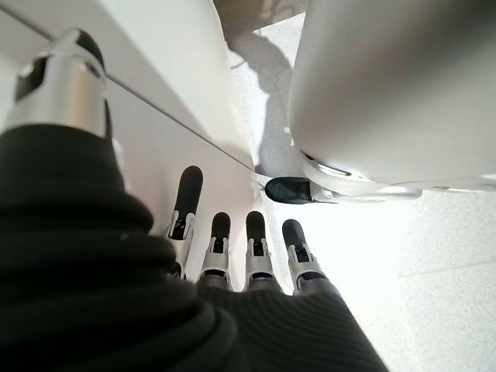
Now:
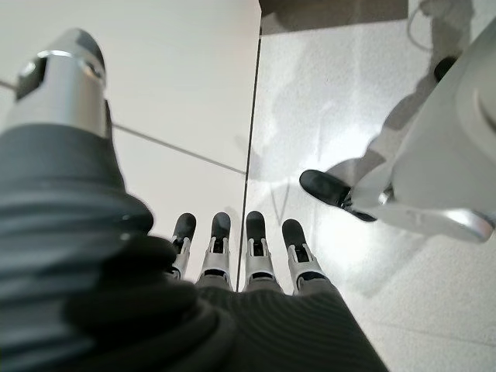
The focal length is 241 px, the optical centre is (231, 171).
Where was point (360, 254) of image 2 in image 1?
[387, 215]
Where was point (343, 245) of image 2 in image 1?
[368, 212]
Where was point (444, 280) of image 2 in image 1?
[468, 212]
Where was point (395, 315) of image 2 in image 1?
[439, 260]
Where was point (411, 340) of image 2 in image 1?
[461, 278]
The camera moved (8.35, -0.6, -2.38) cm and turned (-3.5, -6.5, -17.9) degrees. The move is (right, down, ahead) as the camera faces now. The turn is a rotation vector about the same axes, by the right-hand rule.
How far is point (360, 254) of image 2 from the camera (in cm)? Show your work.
Match in image 1: (387, 215)
Lens distortion: too large to triangulate
Depth ≈ 55.4 cm
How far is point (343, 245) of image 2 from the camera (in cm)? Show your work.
Match in image 1: (368, 212)
Lens distortion: small
Without the rotation = (368, 212) rotated by (3.5, 6.5, 17.9) degrees = (385, 246)
Disparity in x = 385 − 343 = 42 px
Pixels from centre = 385 − 231 = 154 px
Depth = (focal length × move right − pixels from centre × move ahead) ÷ disparity = (241 × 8.35 − 154 × (-2.38)) ÷ 42 = (2012.35 − (-366.52)) ÷ 42 = 2378.87 ÷ 42 = 56.6 cm
